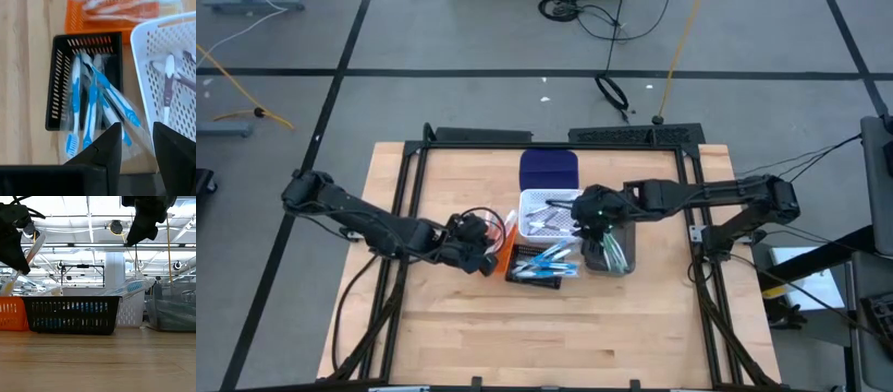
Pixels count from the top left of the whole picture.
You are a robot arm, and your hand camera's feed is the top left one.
left or right for the black bin at [56, 89]
Answer: Left.
What advance is still needed to bring the fingertips level with the black bin at [56, 89], in cm?
Answer: Around 16 centimetres.
